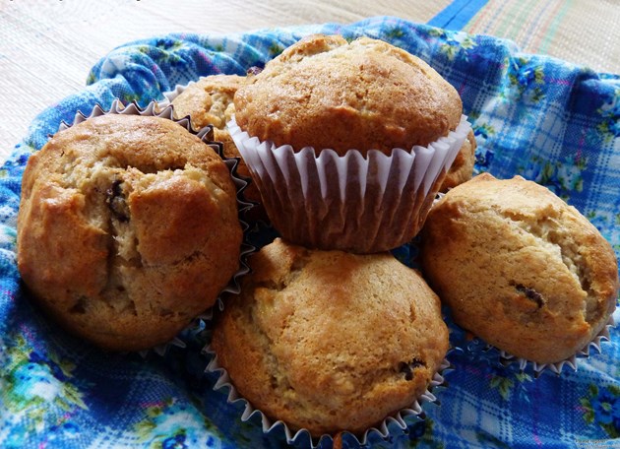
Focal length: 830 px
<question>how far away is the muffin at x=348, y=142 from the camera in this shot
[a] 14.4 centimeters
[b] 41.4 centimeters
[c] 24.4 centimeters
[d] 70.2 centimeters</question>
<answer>[c] 24.4 centimeters</answer>
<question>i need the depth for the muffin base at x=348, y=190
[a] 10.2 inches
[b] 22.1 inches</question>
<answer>[a] 10.2 inches</answer>
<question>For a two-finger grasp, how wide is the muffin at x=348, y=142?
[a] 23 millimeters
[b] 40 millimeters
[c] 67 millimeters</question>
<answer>[c] 67 millimeters</answer>
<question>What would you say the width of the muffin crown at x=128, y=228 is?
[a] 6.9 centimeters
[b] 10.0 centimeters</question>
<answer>[a] 6.9 centimeters</answer>
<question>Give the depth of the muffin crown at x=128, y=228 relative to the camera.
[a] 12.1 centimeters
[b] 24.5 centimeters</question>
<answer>[b] 24.5 centimeters</answer>
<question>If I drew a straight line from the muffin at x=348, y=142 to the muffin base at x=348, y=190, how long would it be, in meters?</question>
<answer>0.020 meters</answer>
